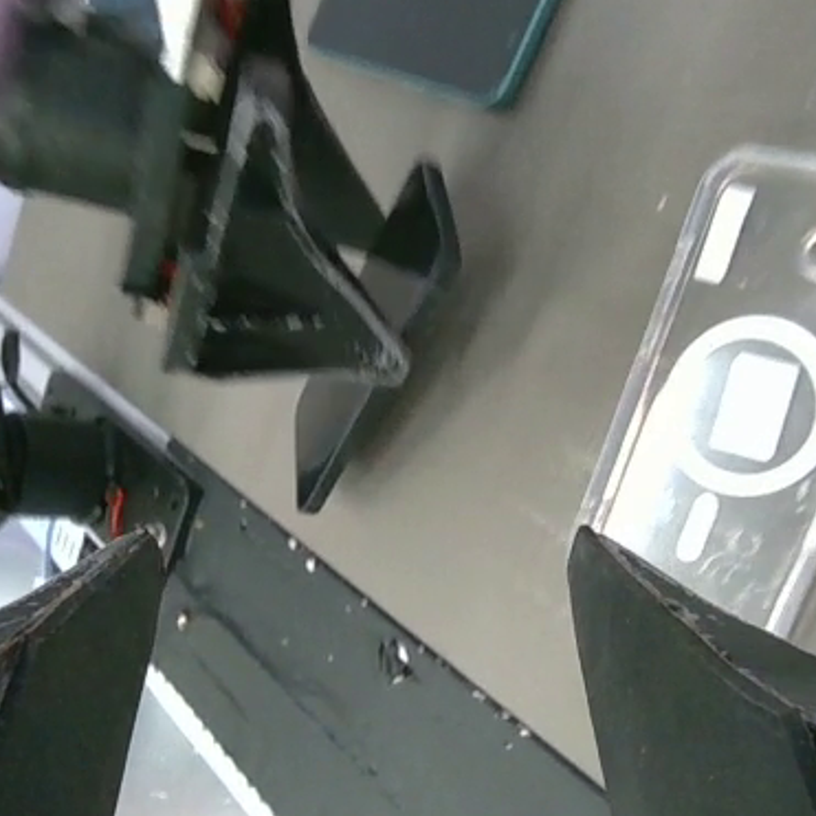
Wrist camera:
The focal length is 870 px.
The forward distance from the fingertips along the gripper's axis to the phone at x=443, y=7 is 11.7 in.
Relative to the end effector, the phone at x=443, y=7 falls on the right.
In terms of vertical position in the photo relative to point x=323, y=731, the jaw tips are further up.
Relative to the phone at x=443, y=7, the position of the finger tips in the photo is lower.
